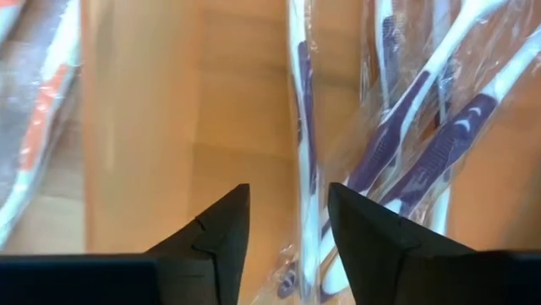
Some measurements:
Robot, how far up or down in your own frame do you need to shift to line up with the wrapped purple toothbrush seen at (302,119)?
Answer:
0.025 m up.
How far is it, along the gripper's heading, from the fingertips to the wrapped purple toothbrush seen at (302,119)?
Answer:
Roughly 0.027 m.
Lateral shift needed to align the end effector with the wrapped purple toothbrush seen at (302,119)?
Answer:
0.004 m right.
